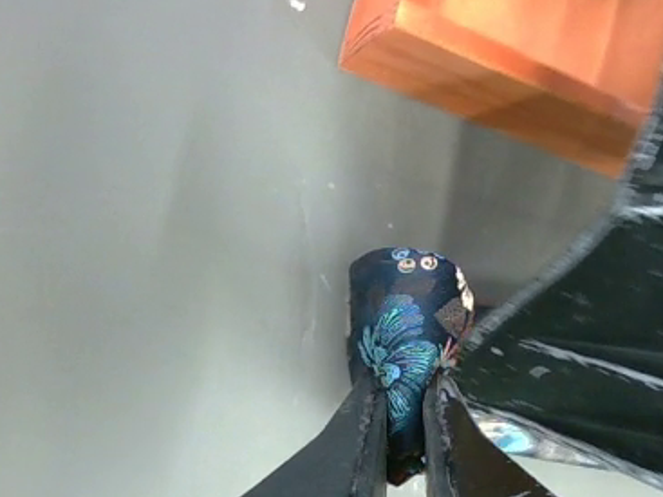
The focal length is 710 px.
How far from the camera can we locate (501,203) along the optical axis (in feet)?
0.77

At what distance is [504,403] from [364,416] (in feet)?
0.27

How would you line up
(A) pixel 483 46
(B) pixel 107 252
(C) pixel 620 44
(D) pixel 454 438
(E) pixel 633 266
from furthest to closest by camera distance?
(C) pixel 620 44 > (B) pixel 107 252 > (A) pixel 483 46 > (E) pixel 633 266 > (D) pixel 454 438

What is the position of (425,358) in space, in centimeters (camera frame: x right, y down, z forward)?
(1.8, 2.1, 13.5)

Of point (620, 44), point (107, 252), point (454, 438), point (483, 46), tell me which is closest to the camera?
point (454, 438)

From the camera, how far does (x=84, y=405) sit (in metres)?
0.20

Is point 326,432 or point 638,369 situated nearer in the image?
point 326,432

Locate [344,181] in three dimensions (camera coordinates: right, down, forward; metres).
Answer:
(0.004, -0.020, 0.218)

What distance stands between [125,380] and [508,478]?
13.9 centimetres

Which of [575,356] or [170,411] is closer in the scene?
[575,356]

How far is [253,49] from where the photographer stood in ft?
0.69

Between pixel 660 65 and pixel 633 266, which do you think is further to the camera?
pixel 660 65

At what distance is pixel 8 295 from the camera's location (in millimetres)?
193

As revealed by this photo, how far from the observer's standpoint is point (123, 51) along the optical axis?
202 mm

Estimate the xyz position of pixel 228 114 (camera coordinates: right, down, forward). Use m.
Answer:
(-0.029, -0.038, 0.209)

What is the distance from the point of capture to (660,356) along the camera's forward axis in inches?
5.99

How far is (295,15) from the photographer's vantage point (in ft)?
0.70

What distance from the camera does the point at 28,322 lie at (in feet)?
0.64

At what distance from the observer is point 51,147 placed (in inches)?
7.73

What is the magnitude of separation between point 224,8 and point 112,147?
0.166ft

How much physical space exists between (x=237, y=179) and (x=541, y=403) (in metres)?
0.11

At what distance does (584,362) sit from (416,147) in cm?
9.2

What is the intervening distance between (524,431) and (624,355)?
0.120 ft
